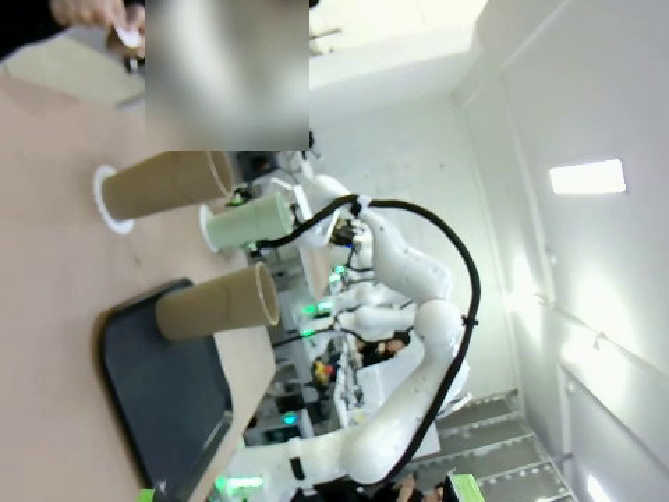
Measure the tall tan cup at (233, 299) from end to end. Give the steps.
Physical size ≈ 17.0 cm
Endpoints: (157, 313), (275, 292)
Apparent size = √((275 - 157)² + (313 - 292)²) = 120 px
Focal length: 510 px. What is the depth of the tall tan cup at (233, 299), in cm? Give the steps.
Depth = focal length · physical size / apparent size = 510 · 17.0 / 120 = 72.2 cm
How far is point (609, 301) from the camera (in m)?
2.745
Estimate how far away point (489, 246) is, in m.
4.981
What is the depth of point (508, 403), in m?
5.008
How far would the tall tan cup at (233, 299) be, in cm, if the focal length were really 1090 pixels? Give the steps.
Depth = focal length · physical size / apparent size = 1090 · 17.0 / 120 = 154.4 cm
